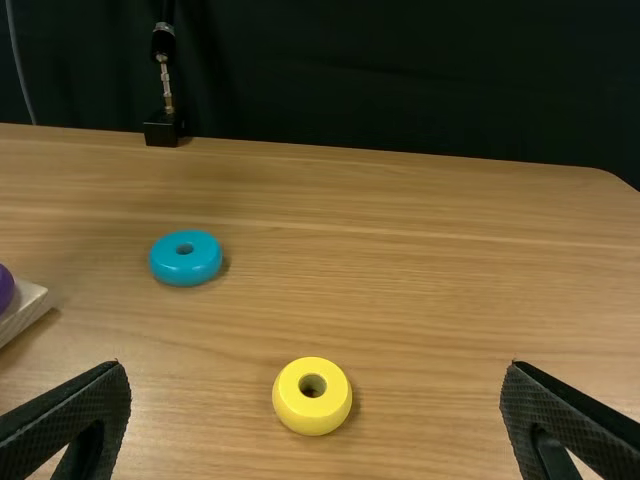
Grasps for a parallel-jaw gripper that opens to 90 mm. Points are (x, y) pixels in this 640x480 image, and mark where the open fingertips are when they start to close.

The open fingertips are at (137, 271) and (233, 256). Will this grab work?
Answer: Yes

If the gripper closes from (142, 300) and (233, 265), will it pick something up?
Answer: No

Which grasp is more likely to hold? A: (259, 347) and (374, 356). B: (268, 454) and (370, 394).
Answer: B

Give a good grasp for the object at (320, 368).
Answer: [[256, 396], [366, 410]]

